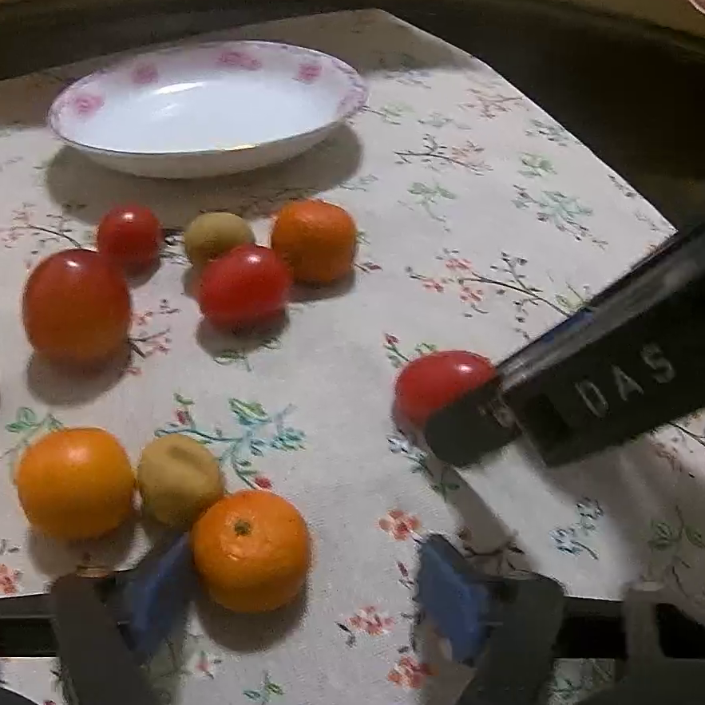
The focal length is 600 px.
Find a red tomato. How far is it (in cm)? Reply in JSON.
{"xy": [247, 283], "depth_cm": 20.9}
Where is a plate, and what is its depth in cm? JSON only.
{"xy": [193, 111], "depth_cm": 33.8}
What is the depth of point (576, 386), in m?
0.095
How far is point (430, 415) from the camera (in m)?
0.169
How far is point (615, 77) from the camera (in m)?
0.468
